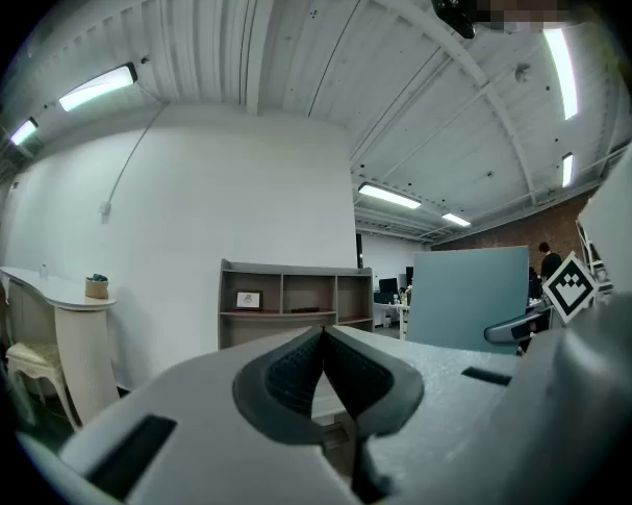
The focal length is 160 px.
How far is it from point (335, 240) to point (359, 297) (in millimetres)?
433

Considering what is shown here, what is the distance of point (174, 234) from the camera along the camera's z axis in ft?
2.475

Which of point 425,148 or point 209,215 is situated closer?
point 209,215

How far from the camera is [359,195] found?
253.5 cm

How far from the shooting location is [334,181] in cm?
119.9

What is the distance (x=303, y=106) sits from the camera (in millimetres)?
1192

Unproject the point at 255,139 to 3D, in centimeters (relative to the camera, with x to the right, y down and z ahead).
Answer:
(-48.9, -91.4, 105.7)

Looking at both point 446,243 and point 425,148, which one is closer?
point 425,148

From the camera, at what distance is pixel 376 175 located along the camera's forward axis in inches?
86.77

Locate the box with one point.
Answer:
(469, 298)

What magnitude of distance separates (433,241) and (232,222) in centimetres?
591.3

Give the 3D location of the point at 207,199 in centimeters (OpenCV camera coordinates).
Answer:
(-69.0, -33.7, 86.0)

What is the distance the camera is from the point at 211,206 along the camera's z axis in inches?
33.91

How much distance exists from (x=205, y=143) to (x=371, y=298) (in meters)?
1.647

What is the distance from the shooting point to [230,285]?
2.647 ft

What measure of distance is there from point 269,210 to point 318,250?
1.349 feet

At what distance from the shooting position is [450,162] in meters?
1.689

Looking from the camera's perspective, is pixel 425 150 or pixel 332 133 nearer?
pixel 332 133
